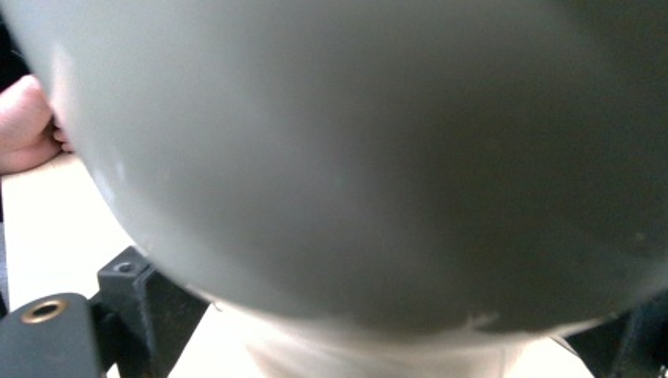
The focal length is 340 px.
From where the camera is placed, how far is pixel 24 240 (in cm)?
25.1

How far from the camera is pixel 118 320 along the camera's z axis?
65 mm

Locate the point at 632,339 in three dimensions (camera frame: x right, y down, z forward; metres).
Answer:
(0.056, 0.028, 0.063)

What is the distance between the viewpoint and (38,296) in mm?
209

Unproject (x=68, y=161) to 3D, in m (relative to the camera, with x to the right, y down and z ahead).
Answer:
(-0.271, -0.029, 0.347)

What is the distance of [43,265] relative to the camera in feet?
0.756

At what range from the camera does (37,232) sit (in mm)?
259

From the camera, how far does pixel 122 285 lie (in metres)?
0.065

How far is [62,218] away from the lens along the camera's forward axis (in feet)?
0.895

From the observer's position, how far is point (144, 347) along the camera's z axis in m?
0.066

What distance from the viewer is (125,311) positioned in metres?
0.065
